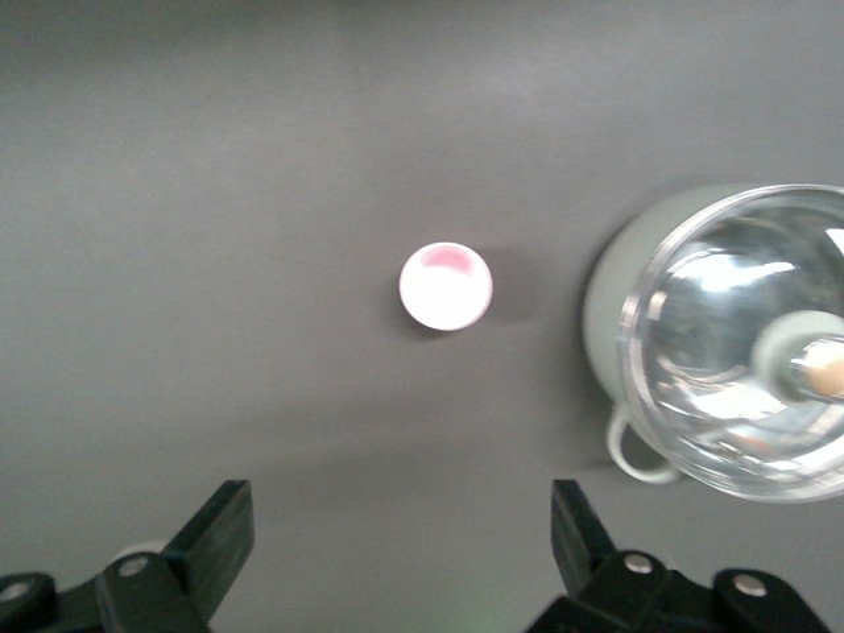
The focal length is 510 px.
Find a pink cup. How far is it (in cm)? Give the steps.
Location: (447, 288)
Edge pixels: (398, 287), (492, 287)
Size in the image = 492 − 398 = 94 px
Physical size ≈ 9.2 cm
Distance from the camera = focal length × physical size / size in the image = 510 × 9.2 / 94 = 49.9 cm
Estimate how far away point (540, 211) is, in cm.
50.7
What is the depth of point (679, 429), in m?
0.421
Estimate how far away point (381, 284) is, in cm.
53.1
